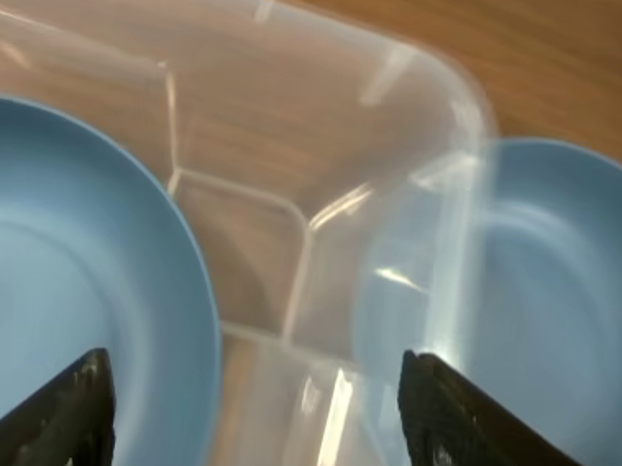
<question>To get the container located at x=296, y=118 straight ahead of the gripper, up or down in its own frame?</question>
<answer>Down.</answer>
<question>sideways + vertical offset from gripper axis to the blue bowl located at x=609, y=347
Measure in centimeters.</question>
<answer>18.3cm right; 13.0cm down.</answer>
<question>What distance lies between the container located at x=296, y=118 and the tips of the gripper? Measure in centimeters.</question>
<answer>~21.0cm.</answer>
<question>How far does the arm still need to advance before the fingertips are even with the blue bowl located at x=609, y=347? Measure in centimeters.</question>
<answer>~15.3cm.</answer>
